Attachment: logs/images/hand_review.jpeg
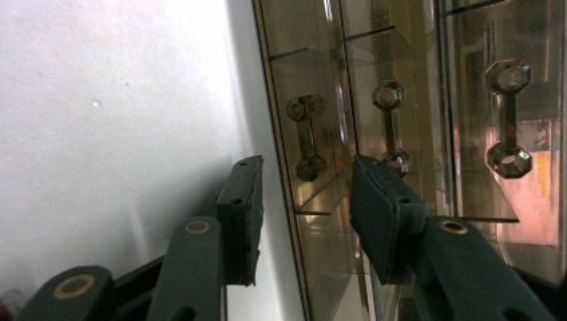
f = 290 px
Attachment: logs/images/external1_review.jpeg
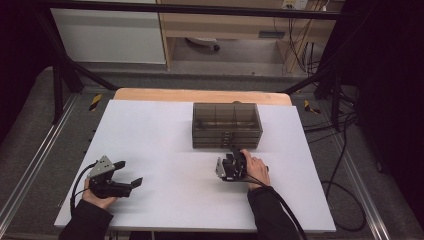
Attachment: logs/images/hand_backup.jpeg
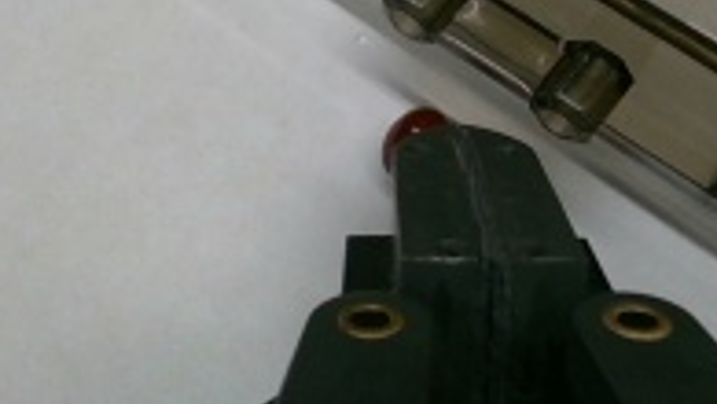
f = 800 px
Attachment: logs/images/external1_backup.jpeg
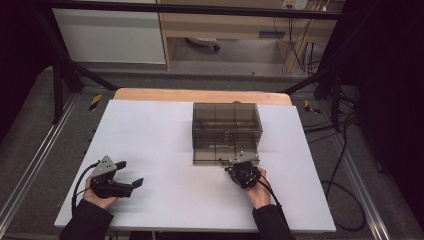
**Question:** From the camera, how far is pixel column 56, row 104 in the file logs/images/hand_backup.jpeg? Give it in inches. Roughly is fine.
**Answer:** About 5 inches from the camera.

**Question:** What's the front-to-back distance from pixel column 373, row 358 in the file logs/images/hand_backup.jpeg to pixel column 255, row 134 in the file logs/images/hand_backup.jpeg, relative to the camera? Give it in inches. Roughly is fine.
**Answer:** That's about 2 inches.

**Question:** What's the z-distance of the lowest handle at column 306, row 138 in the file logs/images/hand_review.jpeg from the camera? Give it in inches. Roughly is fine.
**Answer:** Depth: 5 inches.

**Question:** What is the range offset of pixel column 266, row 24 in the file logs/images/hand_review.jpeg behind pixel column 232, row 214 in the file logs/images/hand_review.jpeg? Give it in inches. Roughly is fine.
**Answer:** That's about 2 inches.

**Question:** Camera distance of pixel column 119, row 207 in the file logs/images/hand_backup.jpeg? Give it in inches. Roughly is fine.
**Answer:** It's about 5 inches away.

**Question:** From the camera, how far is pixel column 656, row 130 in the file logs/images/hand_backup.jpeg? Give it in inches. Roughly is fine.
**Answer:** Close to 4 inches.

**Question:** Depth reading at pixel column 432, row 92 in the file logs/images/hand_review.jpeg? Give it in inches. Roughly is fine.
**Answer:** Looks like 4 inches.

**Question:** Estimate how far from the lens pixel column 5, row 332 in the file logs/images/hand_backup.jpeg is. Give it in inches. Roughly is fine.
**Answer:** The camera is 4 inches from pixel column 5, row 332 in the file logs/images/hand_backup.jpeg.

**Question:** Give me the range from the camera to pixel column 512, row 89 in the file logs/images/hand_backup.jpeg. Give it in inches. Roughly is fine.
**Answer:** Roughly 5 inches from the viewpoint.

